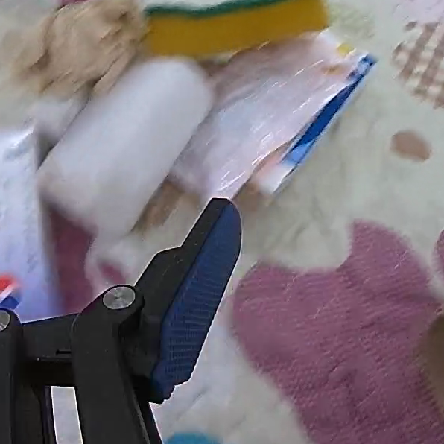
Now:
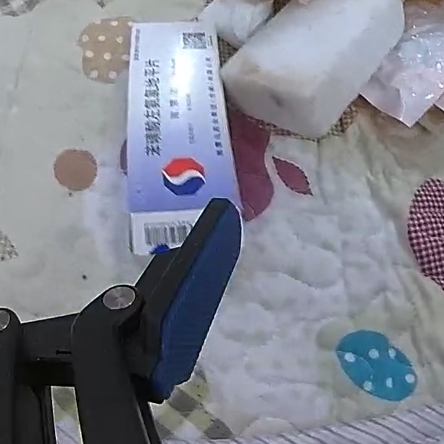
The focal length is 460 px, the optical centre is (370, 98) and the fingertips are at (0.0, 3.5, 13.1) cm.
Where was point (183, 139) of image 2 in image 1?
[2, 256]
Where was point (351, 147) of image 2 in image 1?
[174, 237]
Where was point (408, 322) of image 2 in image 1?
[236, 422]
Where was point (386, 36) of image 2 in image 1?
[177, 118]
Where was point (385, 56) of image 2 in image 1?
[193, 133]
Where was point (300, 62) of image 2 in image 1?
[84, 167]
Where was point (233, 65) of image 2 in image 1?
[43, 171]
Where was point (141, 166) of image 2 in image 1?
out of view
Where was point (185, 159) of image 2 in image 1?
[3, 277]
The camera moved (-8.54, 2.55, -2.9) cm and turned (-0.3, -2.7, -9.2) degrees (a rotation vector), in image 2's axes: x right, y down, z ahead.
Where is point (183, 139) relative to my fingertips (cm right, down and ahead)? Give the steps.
In image 1: (2, 256)
Lens distortion: too large to triangulate
Estimated depth: about 18.5 cm
Right of the camera: about -8.0 cm
Down from the camera: about 1.7 cm
Offset = (right, down, depth) - fingertips = (-8.0, 1.7, 18.5) - (0.0, 3.5, 13.1) = (-8.0, -1.8, 5.4) cm
Is that point where the fingertips would close? no
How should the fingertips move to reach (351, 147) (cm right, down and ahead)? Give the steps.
In image 1: (174, 237)
Lens distortion: too large to triangulate
Estimated depth: about 23.5 cm
Right of the camera = (x - centre x) * depth / focal length = (351 - 370) * 23.5 / 460 = -1.0 cm
Down from the camera = (y - centre y) * depth / focal length = (147 - 98) * 23.5 / 460 = 2.5 cm
Offset = (right, down, depth) - fingertips = (-1.0, 2.5, 23.5) - (0.0, 3.5, 13.1) = (-1.0, -1.0, 10.4) cm
Is that point where the fingertips would close? no
